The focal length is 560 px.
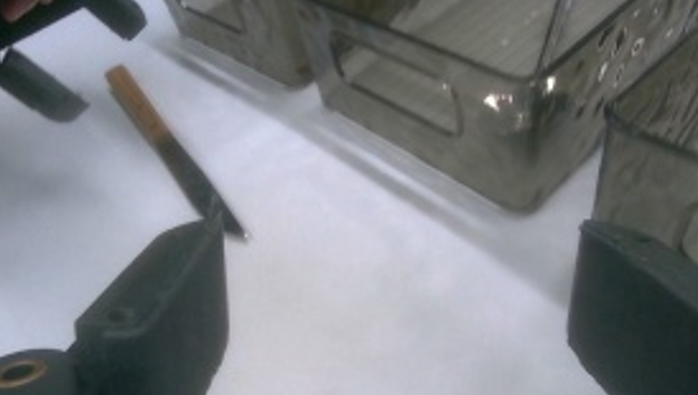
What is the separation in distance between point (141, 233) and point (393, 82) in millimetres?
153

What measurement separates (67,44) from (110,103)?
0.385ft

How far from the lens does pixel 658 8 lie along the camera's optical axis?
233 mm

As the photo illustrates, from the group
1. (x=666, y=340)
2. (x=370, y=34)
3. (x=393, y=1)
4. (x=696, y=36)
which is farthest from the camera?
(x=393, y=1)

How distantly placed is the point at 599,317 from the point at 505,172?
14.9cm

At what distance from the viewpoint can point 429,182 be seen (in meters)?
0.276

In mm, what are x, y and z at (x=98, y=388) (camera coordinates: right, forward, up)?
(-30, 64, -23)

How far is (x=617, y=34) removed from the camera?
218 mm

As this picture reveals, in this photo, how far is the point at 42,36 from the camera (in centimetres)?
47.8

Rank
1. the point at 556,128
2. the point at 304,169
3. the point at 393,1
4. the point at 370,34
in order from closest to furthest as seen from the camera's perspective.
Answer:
the point at 556,128, the point at 370,34, the point at 304,169, the point at 393,1

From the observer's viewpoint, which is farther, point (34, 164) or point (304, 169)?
point (34, 164)

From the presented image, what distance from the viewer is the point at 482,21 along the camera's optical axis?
358 millimetres

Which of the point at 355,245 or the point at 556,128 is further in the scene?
the point at 355,245

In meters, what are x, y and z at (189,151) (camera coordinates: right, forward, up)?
(-0.095, 0.332, 0.027)

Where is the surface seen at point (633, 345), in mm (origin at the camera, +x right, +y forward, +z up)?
(43, 84, -23)

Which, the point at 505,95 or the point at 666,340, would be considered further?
the point at 505,95

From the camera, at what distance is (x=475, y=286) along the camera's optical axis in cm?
23.1

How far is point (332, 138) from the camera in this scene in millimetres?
315

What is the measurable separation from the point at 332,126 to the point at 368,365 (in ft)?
0.496

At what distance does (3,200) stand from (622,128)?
1.113ft

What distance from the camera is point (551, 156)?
0.233 metres

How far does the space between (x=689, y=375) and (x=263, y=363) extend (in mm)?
180

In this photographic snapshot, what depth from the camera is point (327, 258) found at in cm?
25.7
